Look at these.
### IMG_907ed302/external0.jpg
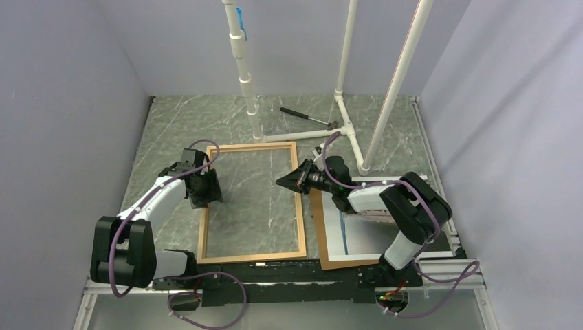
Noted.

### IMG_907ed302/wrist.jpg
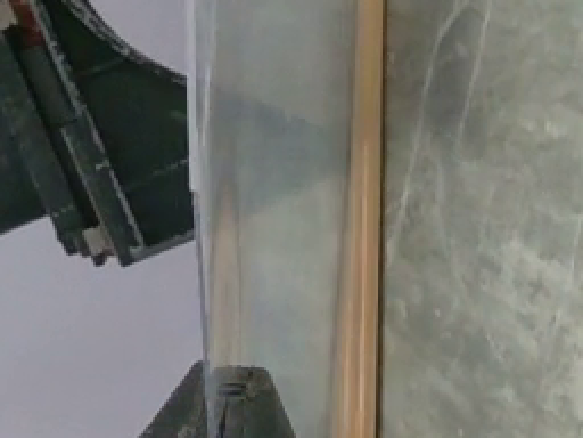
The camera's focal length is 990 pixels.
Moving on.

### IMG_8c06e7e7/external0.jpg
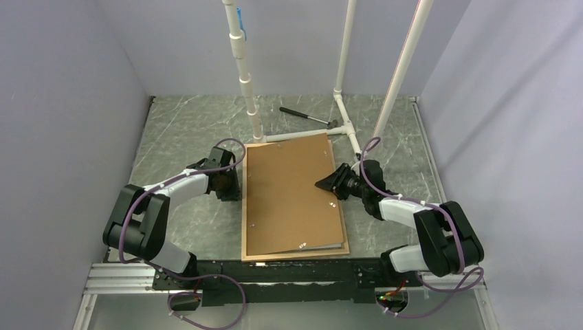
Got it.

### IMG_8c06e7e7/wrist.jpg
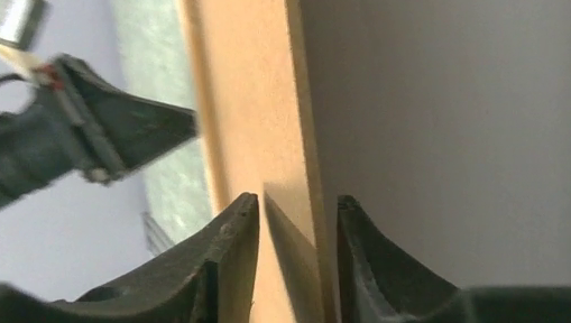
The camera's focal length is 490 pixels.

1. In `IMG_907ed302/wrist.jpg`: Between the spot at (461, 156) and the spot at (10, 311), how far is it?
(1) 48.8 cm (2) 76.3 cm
1
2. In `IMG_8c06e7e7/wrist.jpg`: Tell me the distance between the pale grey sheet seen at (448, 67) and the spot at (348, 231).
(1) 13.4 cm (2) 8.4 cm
2
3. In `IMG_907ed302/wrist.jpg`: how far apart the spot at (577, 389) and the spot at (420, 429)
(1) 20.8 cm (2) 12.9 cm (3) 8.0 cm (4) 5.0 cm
2
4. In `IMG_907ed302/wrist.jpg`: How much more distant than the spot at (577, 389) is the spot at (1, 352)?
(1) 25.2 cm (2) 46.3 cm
2
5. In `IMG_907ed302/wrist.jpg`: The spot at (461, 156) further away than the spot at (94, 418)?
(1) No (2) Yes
1
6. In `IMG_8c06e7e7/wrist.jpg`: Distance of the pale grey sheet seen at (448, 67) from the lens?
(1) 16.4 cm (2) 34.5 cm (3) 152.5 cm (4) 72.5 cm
1
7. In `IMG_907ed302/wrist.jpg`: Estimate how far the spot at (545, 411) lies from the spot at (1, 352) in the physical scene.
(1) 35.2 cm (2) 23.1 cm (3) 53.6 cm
3
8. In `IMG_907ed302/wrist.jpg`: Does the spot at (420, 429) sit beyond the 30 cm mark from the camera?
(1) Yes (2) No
1
